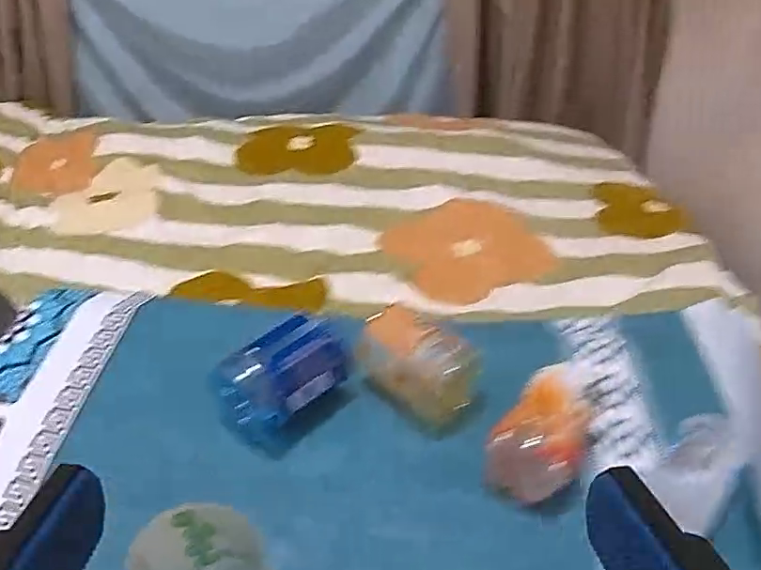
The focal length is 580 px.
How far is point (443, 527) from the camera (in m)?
0.346
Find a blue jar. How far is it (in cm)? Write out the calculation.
Position in the image: (293, 364)
Opposite edges: (227, 420), (342, 343)
Apparent size = sqrt((342 - 227)^2 + (420 - 343)^2) = 138 px
Actual size: about 9.9 cm
Depth = focal length * actual size / apparent size = 580 * 9.9 / 138 = 41.6 cm
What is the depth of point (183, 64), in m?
1.530
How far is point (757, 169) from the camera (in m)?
0.891
